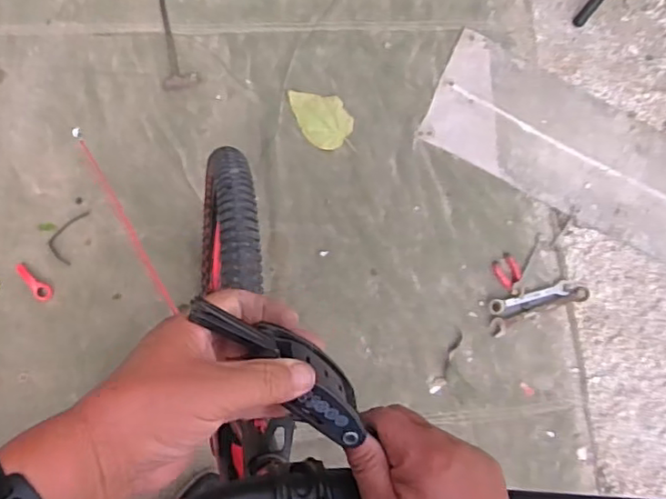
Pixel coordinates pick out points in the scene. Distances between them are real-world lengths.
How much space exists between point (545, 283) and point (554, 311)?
3.79 inches

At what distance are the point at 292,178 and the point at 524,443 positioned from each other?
0.727m

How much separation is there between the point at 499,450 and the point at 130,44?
112.4 cm

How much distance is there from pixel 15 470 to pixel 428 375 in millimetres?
1087

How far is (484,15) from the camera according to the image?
4.691ft

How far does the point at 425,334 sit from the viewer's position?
130.7 cm

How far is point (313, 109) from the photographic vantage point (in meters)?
1.285

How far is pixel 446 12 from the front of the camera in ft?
4.603

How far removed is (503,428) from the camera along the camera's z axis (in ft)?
4.258

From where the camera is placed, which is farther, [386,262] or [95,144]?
[386,262]

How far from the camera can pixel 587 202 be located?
4.833 feet

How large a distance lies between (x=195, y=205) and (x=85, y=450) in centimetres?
96.8

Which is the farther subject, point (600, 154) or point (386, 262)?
point (600, 154)

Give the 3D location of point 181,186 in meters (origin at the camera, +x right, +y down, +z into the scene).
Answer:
(-0.320, -0.132, 1.203)

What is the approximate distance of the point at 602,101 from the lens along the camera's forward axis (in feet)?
5.068

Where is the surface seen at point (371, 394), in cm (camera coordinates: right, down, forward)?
(7.0, 28.9, 121.8)

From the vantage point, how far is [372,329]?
1280 millimetres

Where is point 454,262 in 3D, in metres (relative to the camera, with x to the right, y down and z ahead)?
(0.255, 0.027, 1.356)

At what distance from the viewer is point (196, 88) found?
1.228 metres

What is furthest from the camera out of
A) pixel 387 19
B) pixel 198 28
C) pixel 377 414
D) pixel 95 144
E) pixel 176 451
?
pixel 387 19

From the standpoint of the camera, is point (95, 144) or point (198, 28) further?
point (198, 28)

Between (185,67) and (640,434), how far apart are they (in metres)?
1.245

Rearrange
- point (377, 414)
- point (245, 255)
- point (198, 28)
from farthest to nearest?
point (198, 28), point (245, 255), point (377, 414)
